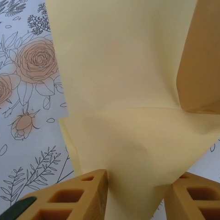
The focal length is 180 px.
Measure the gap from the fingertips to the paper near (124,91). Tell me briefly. It measures 6.4cm.
